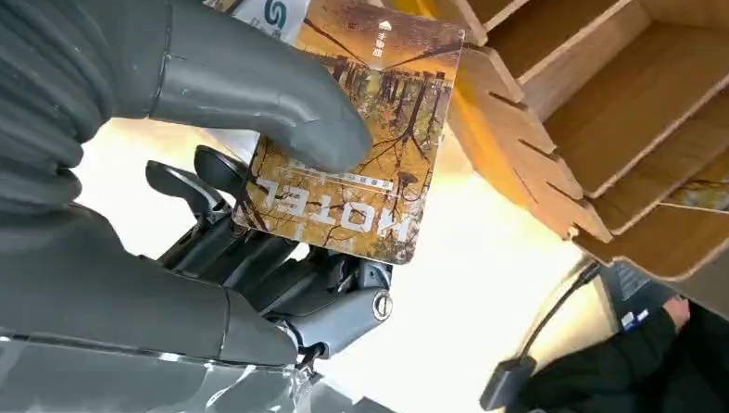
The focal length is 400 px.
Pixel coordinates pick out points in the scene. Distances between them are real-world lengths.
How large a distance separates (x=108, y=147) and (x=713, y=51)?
0.30 m

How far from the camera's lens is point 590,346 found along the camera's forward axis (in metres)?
0.54

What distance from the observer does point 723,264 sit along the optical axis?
30.1 centimetres

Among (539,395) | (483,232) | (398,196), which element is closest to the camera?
(398,196)

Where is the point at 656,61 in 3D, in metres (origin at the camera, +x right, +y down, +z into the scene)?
(0.140, -0.070, 0.194)

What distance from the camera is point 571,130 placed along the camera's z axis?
200mm

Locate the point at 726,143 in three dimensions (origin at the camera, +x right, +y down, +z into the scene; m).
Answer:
(0.155, -0.027, 0.173)

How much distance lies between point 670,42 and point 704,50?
0.02 metres

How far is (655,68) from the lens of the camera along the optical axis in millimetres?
192

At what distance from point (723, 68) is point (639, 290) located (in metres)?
0.41

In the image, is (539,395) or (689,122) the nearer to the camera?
(689,122)

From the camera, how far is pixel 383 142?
0.400ft

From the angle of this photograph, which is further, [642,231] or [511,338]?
[511,338]

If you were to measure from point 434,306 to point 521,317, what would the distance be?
127mm

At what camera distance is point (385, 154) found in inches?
4.78

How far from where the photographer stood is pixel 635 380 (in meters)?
0.52

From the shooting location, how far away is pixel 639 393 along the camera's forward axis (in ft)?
1.65

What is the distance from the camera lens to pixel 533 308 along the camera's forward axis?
0.44 metres

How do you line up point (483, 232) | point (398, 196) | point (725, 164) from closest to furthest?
point (398, 196), point (725, 164), point (483, 232)

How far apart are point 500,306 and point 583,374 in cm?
18.9

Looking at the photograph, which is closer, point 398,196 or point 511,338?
point 398,196

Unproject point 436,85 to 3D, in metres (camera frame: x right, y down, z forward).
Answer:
(0.022, -0.037, 0.124)

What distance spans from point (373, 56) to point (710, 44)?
0.539 ft
